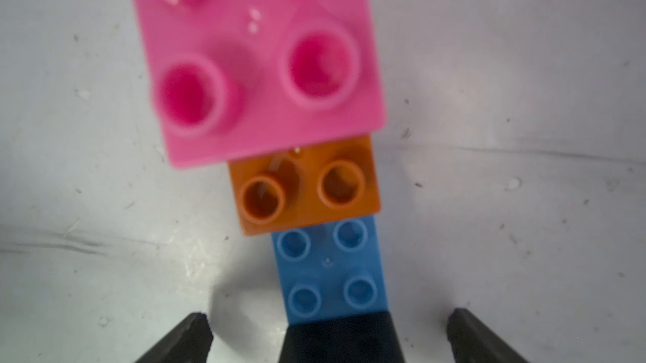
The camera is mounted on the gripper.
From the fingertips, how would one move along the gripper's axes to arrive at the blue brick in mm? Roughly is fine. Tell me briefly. Should be 0 millimetres right, 34 millimetres up and 3 millimetres back.
